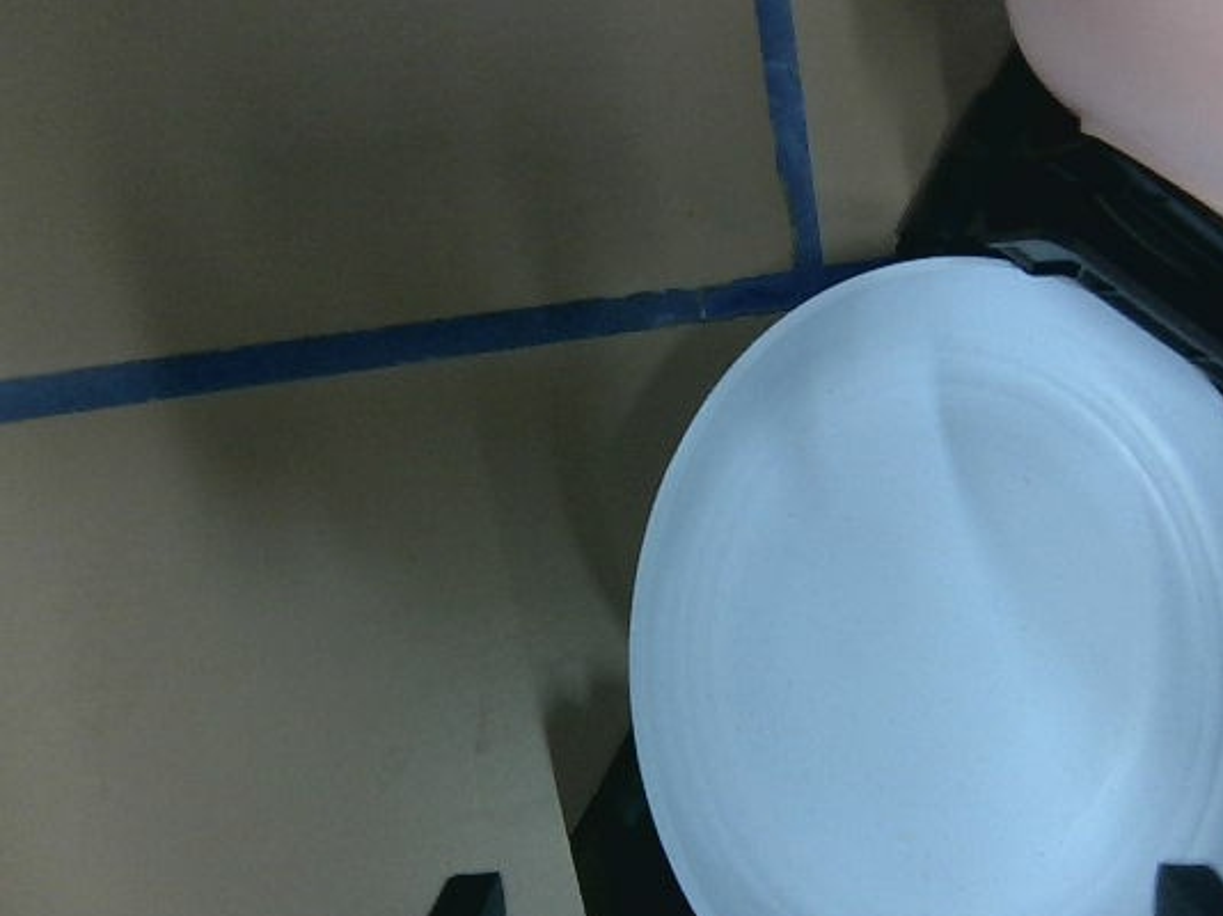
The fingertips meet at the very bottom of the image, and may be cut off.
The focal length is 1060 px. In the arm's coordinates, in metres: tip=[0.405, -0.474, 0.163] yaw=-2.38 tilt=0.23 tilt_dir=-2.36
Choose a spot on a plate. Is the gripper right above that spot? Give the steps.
Plate: at (974, 660)
Going straight down, the gripper lands at: (705, 722)
Offset right in the picture ≈ 0.079 m
Offset up in the picture ≈ 0.002 m
Picture right, in the arm's axes = (cos(yaw), sin(yaw)) = (cos(-2.38), sin(-2.38)) = (-0.724, -0.690)
Picture up, in the arm's axes = (-sin(yaw), cos(yaw)) = (0.690, -0.724)
Move = offset right × picture right + offset up × picture up = 0.079 × (-0.724, -0.690) + 0.002 × (0.690, -0.724) = (-0.056, -0.056) m
Target = tip + move = (0.405, -0.474) + (-0.056, -0.056) = (0.349, -0.530) m
Length of the move = √((-0.056)² + (-0.056)²) = 0.079 m
Lined up (within 0.02 m)? 0.079 ≥ 0.02, so no
